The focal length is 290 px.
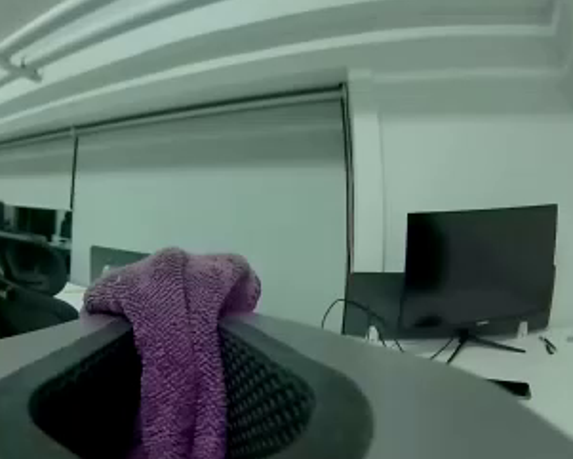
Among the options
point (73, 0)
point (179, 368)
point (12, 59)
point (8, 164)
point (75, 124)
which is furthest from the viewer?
point (8, 164)

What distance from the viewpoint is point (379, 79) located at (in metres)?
1.131

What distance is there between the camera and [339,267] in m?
1.391

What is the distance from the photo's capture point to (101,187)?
61.79 inches

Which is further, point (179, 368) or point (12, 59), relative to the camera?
point (12, 59)

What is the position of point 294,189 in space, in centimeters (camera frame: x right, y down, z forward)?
(4.0, -18.7, 140.1)

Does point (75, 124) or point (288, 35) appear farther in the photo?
point (75, 124)

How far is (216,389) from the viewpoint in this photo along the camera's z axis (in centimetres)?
9.6

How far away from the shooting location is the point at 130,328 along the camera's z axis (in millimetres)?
87

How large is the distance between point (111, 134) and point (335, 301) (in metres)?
1.631

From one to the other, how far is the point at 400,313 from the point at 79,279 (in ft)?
6.065

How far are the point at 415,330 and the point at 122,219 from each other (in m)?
1.546

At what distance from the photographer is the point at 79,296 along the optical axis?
1198 mm

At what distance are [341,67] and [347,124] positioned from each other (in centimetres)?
27.7

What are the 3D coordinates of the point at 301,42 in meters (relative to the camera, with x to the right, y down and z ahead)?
(0.119, -0.814, 1.155)

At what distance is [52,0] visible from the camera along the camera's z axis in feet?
3.985

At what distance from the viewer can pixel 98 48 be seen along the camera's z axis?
3.857 ft

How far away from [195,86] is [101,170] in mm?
904

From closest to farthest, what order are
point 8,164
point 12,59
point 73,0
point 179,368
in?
1. point 179,368
2. point 73,0
3. point 12,59
4. point 8,164

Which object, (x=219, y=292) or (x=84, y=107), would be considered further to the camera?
(x=84, y=107)

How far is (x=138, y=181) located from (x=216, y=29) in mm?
982

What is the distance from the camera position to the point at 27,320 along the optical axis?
51.2 centimetres

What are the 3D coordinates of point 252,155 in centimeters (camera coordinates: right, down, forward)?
(-16.0, -36.8, 141.8)
